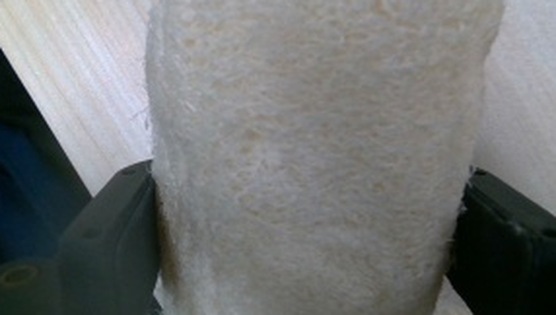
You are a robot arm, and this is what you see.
Query: Let me know the depth of the spot at <471, 121>. Measure in cm. Tell me briefly.
Result: Depth: 6.8 centimetres.
Query: Could you estimate how far the spot at <354, 269> is from the camera in cm? Tell me briefly.
Result: Close to 7.0 centimetres.
Query: Give me the depth of the spot at <205, 45>. Measure in cm. Answer in a sentence.
Result: It's roughly 6.1 centimetres from the lens.
